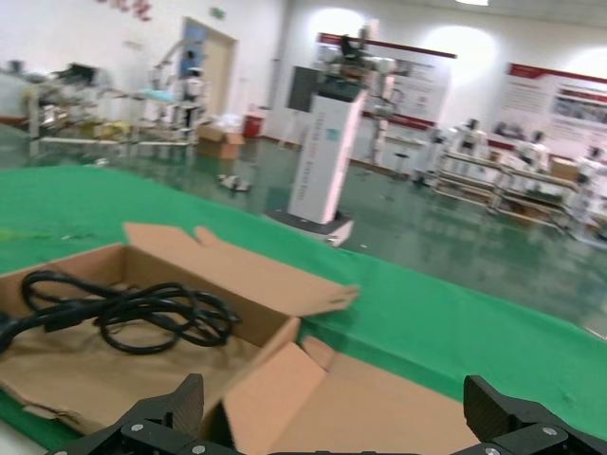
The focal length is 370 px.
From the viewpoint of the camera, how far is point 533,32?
18.043ft

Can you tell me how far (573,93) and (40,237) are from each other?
6.917 metres

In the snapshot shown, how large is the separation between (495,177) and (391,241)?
325.7cm

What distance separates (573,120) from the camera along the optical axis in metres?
5.541

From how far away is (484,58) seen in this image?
226.84 inches

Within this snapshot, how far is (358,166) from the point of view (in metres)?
6.085

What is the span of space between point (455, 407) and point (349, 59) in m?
2.438

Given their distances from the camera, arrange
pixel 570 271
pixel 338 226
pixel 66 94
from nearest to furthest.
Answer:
1. pixel 338 226
2. pixel 570 271
3. pixel 66 94

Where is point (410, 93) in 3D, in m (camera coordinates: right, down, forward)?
(1.748, -2.283, 6.187)

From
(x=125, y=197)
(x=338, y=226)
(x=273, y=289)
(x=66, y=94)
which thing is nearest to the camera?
(x=273, y=289)

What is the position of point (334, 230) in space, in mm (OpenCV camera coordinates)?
(196, 7, 2544)

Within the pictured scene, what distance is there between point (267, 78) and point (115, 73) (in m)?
3.001

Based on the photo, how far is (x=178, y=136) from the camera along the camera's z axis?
5.493 meters

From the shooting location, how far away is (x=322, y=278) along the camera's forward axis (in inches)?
24.27

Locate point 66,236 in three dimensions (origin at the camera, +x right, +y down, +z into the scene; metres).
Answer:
(-0.357, 0.010, 0.551)

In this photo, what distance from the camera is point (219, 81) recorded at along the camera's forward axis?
625.7 centimetres

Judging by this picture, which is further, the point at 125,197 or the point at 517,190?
the point at 517,190

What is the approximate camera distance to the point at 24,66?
368.0 cm

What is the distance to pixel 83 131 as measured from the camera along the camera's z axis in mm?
4319

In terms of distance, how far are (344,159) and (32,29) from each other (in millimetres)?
3873

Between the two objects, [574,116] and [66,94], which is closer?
[66,94]

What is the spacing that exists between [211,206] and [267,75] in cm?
688.4

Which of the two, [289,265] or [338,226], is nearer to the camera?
[289,265]
